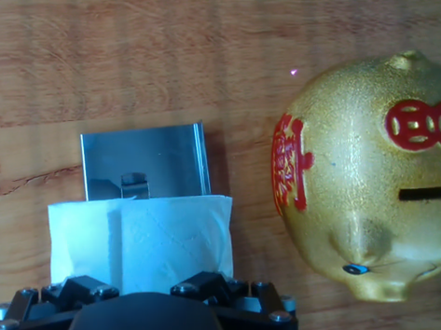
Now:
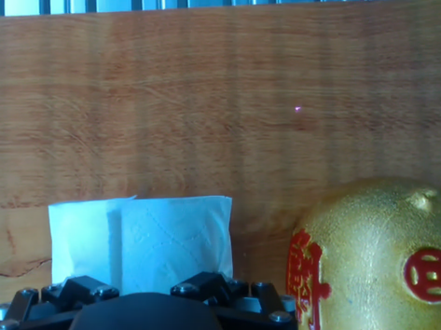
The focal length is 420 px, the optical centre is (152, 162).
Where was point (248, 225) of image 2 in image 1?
[233, 133]
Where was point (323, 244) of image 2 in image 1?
[305, 118]
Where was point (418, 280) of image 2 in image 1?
[399, 130]
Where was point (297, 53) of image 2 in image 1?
out of view
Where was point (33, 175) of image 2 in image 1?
[15, 95]
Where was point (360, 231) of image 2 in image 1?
[340, 96]
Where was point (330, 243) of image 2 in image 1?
[311, 115]
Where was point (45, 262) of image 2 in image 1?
[31, 180]
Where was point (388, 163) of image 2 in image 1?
hidden
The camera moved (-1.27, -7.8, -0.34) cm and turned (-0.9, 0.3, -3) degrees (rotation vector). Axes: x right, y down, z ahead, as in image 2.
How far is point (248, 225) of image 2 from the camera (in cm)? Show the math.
Same point in image 1: (233, 133)
Lens distortion: small
Corrected for the turn = (233, 133) rotated by (0.9, -0.3, 3) degrees = (232, 131)
Parallax in y = 131 − 225 = -94 px
Pixels from centre = 131 − 162 = -31 px
Depth = (focal length × move down − pixels from centre × move ahead) ÷ parallax = (420 × (-7.8) − (-31) × (-0.34)) ÷ (-94) = (-3276 − 10.54) ÷ (-94) = -3286.54 ÷ (-94) = 35.0 cm
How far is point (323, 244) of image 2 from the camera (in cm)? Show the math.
Same point in image 1: (305, 118)
Lens distortion: small
Corrected for the turn = (305, 118) rotated by (0.9, -0.3, 3) degrees = (305, 119)
Parallax in y = 119 − 244 = -125 px
Pixels from centre = 119 − 162 = -43 px
Depth = (focal length × move down − pixels from centre × move ahead) ÷ parallax = (420 × (-7.8) − (-43) × (-0.34)) ÷ (-125) = (-3276 − 14.62) ÷ (-125) = -3290.62 ÷ (-125) = 26.3 cm
